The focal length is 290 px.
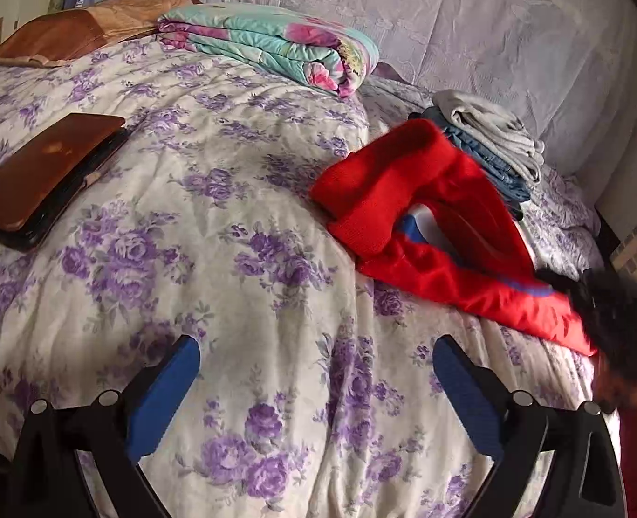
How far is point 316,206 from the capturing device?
0.689ft

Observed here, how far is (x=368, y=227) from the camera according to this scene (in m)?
0.191

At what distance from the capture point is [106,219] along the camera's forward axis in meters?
0.131

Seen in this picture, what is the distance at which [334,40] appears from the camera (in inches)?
15.18

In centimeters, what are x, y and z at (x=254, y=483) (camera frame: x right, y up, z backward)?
(-2.6, -9.2, -8.9)

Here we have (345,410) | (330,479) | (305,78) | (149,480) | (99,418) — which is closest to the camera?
(99,418)

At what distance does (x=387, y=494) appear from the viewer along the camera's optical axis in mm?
112

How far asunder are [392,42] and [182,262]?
88.2 cm

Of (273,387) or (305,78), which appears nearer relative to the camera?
(273,387)

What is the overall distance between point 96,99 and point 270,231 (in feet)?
0.854

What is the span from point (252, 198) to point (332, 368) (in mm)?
123

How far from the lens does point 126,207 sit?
0.468ft

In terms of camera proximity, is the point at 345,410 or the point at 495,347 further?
the point at 495,347

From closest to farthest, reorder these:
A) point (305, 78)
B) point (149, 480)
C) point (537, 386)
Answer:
point (149, 480) → point (537, 386) → point (305, 78)

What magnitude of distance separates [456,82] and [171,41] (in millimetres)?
774

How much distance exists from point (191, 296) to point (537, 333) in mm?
331

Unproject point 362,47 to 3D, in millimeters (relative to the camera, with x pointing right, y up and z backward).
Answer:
(96, 456, -491)

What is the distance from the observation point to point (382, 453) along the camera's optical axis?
12.6cm

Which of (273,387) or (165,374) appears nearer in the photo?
(165,374)

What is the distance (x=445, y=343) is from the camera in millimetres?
101

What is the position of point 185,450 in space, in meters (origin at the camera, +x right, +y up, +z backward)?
(-0.052, -0.075, -0.085)

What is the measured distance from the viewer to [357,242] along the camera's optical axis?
0.636ft

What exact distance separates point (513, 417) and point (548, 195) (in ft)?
3.135
